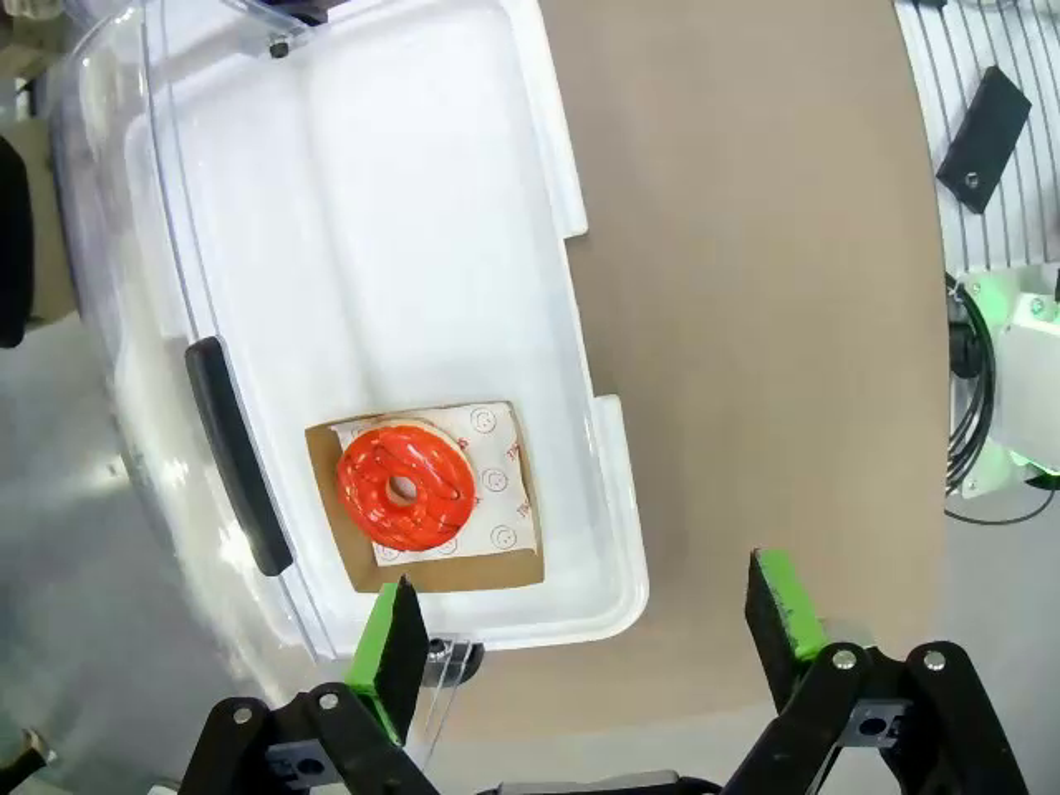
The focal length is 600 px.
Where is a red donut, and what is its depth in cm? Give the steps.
Pixel: (403, 448)
Edges: (354, 439), (457, 531)
Size in the image = √((457 - 354)² + (531 - 439)²) = 138 px
Actual size ≈ 9.0 cm
Distance = focal length · actual size / size in the image = 600 · 9.0 / 138 = 39.1 cm
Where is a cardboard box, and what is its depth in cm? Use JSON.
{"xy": [514, 570], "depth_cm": 39.9}
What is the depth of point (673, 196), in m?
0.345
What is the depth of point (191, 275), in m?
0.381
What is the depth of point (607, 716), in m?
0.470
